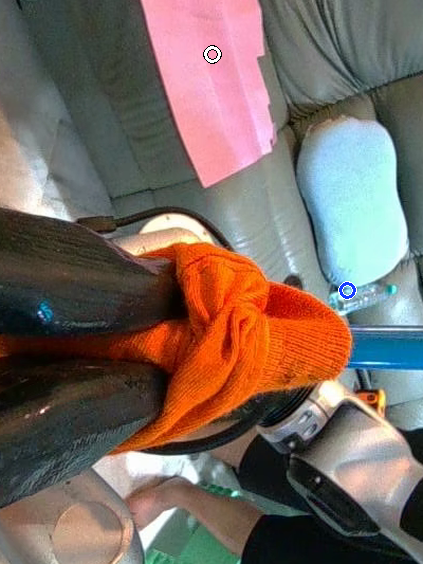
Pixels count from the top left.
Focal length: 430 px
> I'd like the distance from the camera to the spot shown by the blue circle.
about 48.3 inches
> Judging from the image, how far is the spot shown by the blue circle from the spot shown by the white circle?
about 28.2 inches
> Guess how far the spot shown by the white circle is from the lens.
about 33.6 inches
